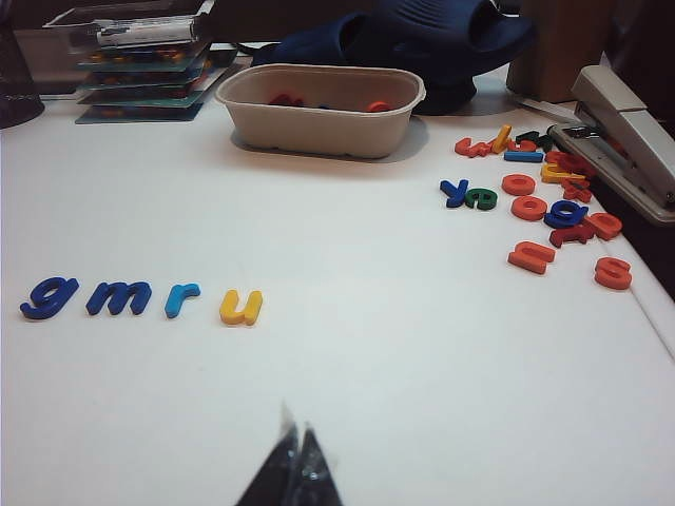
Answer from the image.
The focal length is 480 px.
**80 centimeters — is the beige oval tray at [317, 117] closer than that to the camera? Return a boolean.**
true

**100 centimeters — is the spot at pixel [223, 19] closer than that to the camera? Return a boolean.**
true

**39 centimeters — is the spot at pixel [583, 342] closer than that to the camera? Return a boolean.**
true

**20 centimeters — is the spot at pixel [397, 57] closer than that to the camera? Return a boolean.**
false

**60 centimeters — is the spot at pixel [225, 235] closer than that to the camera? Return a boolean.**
true

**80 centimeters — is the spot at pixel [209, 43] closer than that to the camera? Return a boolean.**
true

